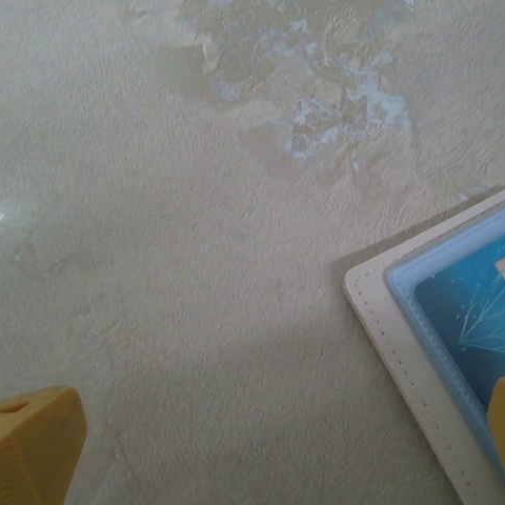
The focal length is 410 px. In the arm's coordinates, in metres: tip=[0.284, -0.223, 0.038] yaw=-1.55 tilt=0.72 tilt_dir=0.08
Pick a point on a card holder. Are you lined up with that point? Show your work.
Card holder: pixel (409, 347)
Spot straight below the gripper: (286, 392)
Offset right in the image ≈ 0.034 m
Offset up in the image ≈ 0.012 m
Image right, in the arm's axes = (cos(yaw), sin(yaw)) = (cos(-1.55), sin(-1.55)) = (0.021, -1.000)
Image up, in the arm's axes = (-sin(yaw), cos(yaw)) = (1.000, 0.021)
Move = offset right * image right + offset up * image up = 0.034 * (0.021, -1.000) + 0.012 * (1.000, 0.021) = (0.013, -0.034) m
Goal = tip + move = (0.284, -0.223) + (0.013, -0.034) = (0.297, -0.257) m
Distance to move = sqrt(0.013^2 + (-0.034)^2) = 0.036 m
Lined up (within 0.02 m)? 0.036 >= 0.02, so no
